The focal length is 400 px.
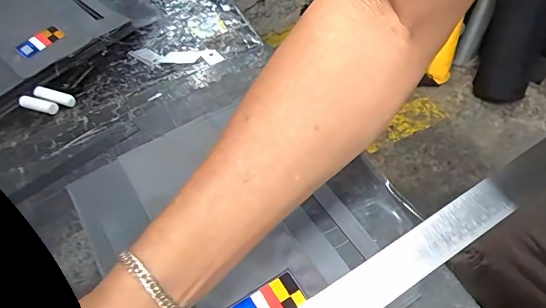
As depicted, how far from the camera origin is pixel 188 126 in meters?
0.36

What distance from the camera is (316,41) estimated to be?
234 millimetres

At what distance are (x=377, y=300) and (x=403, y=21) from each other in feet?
0.58

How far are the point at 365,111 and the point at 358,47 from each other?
0.120ft

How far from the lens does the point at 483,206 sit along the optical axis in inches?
11.82

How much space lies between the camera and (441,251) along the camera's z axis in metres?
0.28

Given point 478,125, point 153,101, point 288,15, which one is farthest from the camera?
point 288,15

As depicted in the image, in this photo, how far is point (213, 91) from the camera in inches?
15.19

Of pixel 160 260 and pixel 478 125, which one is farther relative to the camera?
pixel 478 125

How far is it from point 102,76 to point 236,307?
0.997 ft

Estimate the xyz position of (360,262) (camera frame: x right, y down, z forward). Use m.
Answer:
(0.062, 0.076, 0.285)

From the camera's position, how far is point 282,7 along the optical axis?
176.5cm

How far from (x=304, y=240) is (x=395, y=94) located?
0.12 metres

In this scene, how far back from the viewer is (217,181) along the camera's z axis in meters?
0.22

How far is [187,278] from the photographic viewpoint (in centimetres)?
22.2

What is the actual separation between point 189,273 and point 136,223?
131mm

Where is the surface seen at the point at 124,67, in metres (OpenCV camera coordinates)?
(-0.167, -0.097, 0.454)

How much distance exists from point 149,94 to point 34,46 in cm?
17.1

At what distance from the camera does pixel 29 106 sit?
423mm

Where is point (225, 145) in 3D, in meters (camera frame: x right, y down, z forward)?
(-0.027, -0.005, 0.235)

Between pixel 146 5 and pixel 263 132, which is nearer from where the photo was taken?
pixel 263 132

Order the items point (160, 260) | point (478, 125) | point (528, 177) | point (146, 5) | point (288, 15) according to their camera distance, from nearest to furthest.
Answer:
point (160, 260) < point (528, 177) < point (146, 5) < point (478, 125) < point (288, 15)
